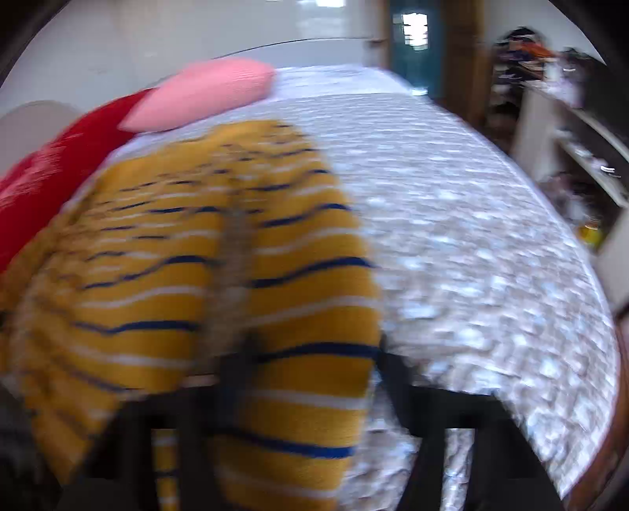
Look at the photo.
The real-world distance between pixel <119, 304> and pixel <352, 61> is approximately 85.5 inches.
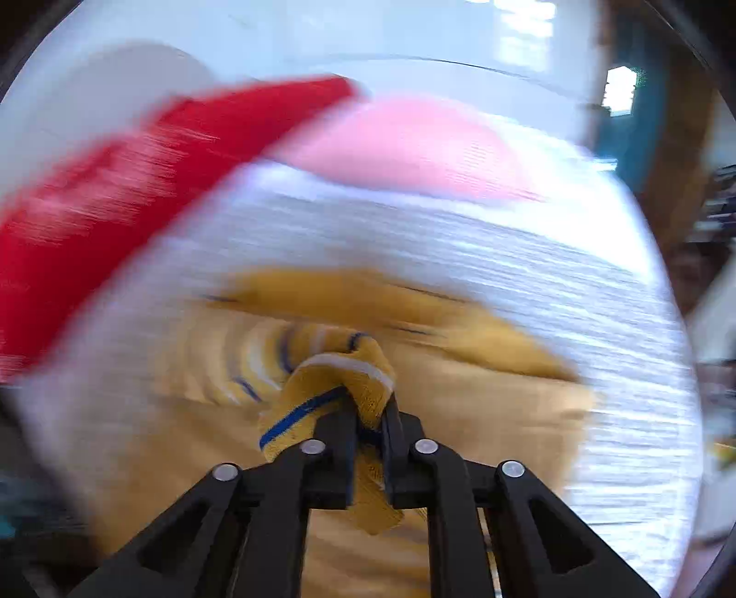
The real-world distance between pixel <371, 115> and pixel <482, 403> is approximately 15.4 inches.
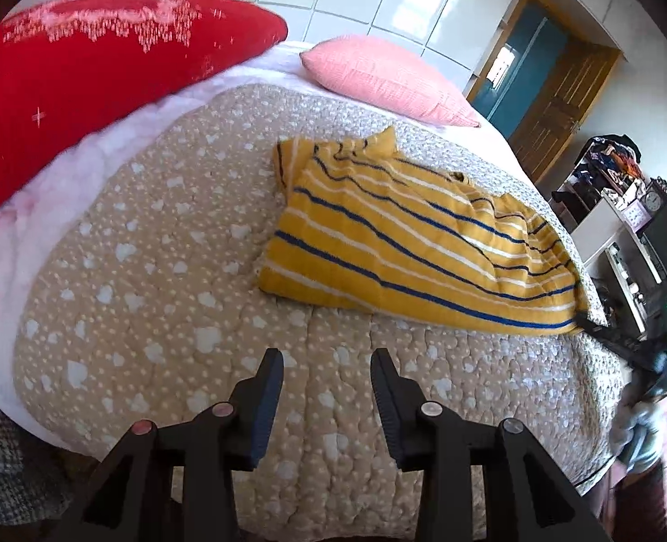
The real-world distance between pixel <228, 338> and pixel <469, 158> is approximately 23.0 inches.
